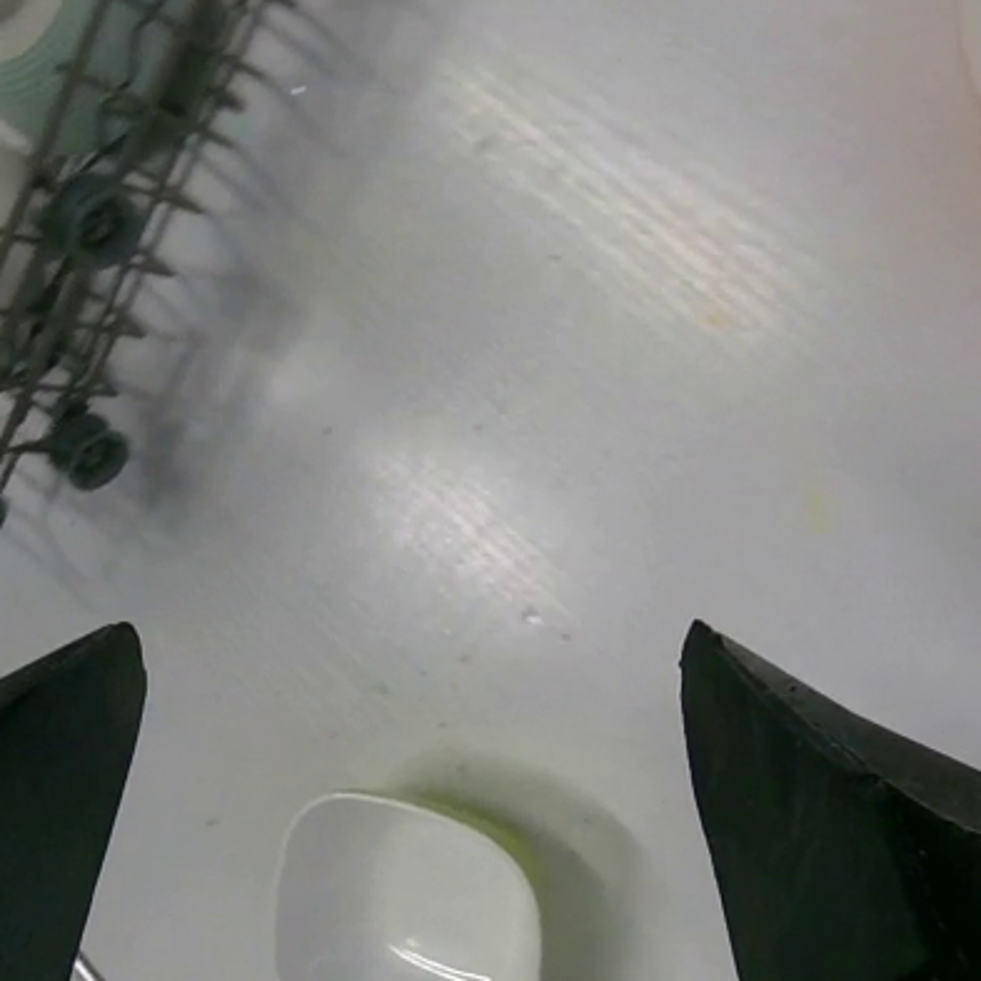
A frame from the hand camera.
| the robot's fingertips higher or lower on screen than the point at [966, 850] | higher |
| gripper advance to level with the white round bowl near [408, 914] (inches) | 1.9 |
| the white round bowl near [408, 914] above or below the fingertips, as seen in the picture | below |
